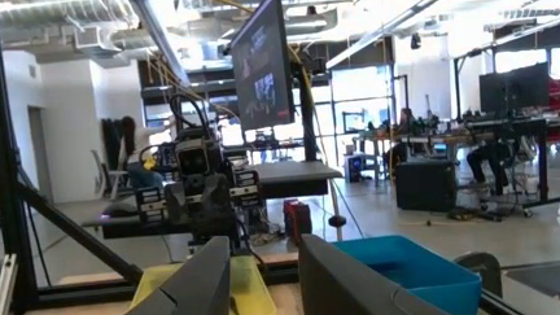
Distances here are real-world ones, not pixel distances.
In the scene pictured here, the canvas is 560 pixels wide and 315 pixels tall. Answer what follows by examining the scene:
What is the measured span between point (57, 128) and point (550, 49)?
19.315 feet

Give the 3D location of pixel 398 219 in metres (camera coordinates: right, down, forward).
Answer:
(1.193, 0.642, 4.449)

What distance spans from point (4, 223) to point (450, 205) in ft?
14.818

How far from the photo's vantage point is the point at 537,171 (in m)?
5.034

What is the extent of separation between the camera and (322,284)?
87 millimetres

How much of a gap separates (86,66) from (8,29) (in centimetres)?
99.5

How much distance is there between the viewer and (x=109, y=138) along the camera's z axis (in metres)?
4.792

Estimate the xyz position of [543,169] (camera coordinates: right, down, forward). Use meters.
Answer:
(2.755, 0.133, 4.780)

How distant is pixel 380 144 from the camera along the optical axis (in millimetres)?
5559

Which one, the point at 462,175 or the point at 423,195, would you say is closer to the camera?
the point at 423,195

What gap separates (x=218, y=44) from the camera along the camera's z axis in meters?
4.994

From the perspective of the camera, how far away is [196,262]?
0.085 meters

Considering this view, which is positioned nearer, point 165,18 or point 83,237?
point 83,237

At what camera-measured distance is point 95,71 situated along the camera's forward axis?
4945 mm

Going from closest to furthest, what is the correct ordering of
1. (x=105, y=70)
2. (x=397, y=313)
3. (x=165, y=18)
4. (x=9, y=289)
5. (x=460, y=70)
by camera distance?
(x=397, y=313) → (x=9, y=289) → (x=165, y=18) → (x=105, y=70) → (x=460, y=70)

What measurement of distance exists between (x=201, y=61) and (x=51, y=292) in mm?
4460

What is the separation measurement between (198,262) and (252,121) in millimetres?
1363

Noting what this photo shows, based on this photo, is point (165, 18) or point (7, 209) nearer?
point (7, 209)

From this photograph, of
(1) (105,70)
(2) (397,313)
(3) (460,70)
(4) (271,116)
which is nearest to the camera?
(2) (397,313)

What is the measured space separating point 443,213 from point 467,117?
44.41 inches

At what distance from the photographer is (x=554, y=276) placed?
9.394ft

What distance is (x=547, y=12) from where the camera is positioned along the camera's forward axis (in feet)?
17.551

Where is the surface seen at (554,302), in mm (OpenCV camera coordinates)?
(1526, 820, 2512)
